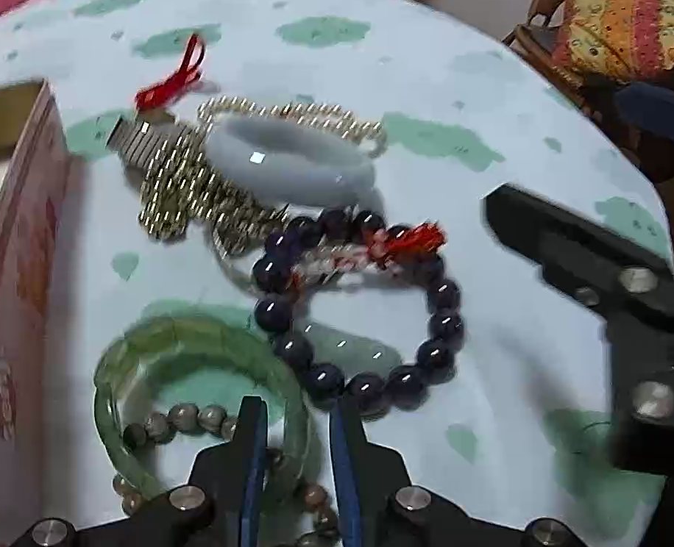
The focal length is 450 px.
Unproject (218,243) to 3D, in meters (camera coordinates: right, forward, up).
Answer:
(-0.045, 0.168, 0.012)

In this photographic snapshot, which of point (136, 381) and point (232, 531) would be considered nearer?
point (232, 531)

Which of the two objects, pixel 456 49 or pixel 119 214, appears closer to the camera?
pixel 119 214

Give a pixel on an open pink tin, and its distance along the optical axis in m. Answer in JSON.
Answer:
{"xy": [25, 259], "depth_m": 0.130}

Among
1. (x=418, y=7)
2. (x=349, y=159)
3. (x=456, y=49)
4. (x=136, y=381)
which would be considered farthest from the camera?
(x=418, y=7)

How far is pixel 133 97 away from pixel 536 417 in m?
0.263

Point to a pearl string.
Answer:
(334, 119)

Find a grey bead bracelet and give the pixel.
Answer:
(187,418)

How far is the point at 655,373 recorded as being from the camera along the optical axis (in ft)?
0.220

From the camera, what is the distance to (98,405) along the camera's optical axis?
0.389 ft

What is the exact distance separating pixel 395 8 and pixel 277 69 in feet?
0.522

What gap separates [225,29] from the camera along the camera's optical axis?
0.970ft

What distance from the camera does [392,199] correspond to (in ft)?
0.667

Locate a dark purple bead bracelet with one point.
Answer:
[437, 317]

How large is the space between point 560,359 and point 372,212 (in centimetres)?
9.4

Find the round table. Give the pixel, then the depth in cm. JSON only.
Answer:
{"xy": [437, 68], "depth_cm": 28.9}

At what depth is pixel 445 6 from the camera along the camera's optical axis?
1.624 metres

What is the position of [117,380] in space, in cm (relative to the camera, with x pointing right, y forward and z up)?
(-6.9, 12.9, -3.4)

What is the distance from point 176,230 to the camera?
175 millimetres

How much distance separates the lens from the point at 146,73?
25.3 centimetres

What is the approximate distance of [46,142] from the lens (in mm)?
161

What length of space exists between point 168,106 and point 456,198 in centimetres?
16.5

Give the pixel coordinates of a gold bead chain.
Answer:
(179, 200)
